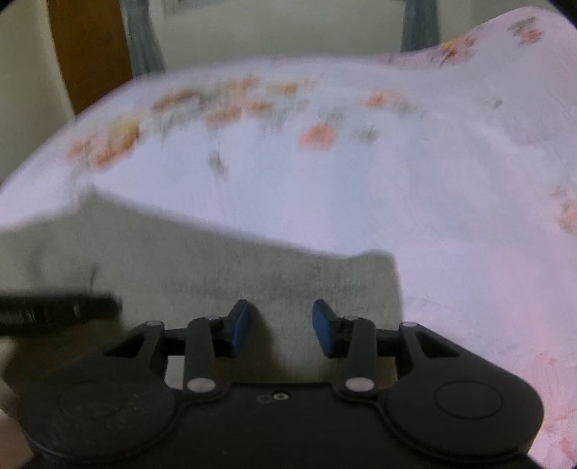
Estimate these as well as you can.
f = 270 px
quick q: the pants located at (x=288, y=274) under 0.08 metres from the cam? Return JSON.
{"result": false}
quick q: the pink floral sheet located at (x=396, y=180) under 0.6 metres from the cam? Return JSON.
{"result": true}
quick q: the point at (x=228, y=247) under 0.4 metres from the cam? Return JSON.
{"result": true}
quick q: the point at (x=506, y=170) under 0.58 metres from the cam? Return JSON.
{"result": true}
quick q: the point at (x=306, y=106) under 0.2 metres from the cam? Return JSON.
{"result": false}
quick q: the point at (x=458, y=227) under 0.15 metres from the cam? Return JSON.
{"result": false}
